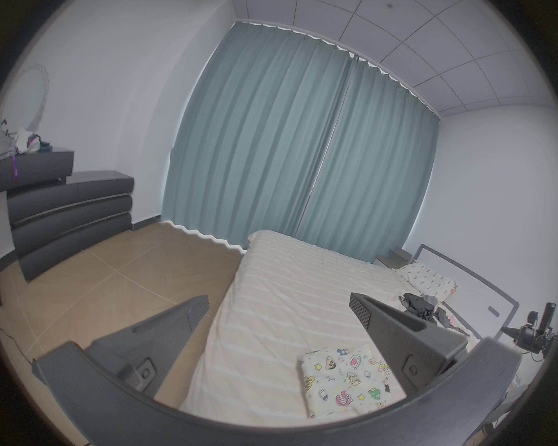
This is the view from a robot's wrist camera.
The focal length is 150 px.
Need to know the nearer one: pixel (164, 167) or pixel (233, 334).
pixel (233, 334)
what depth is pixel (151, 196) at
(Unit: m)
1.37
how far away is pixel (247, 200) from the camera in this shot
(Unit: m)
1.66
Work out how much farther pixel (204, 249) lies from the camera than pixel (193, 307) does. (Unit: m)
1.46
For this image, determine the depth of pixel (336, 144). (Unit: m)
1.48
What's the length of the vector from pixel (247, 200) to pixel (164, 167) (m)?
1.06
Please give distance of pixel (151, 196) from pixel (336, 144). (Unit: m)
2.15
